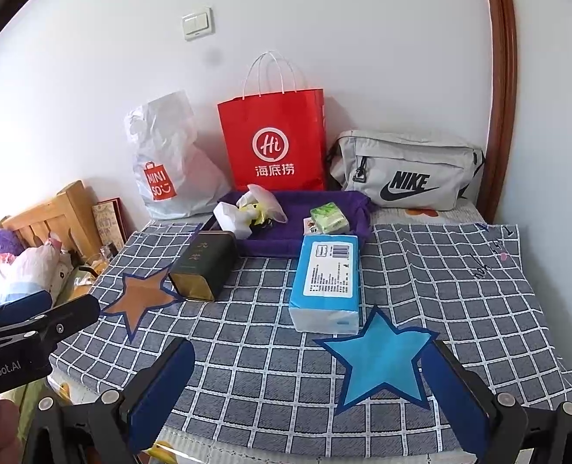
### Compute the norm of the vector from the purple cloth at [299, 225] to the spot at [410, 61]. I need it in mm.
511 mm or so.

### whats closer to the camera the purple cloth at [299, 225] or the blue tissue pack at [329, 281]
The closer one is the blue tissue pack.

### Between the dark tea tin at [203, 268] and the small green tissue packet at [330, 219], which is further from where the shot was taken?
I think the small green tissue packet.

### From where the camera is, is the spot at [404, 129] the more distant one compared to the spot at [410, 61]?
Yes.

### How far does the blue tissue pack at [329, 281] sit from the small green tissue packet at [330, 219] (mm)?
Roughly 186 mm.

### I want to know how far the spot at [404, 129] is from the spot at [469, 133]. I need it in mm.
My estimate is 199 mm.

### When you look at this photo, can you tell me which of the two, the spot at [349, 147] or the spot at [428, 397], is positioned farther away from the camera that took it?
The spot at [349, 147].

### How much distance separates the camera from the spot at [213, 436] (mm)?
Maybe 233 mm.

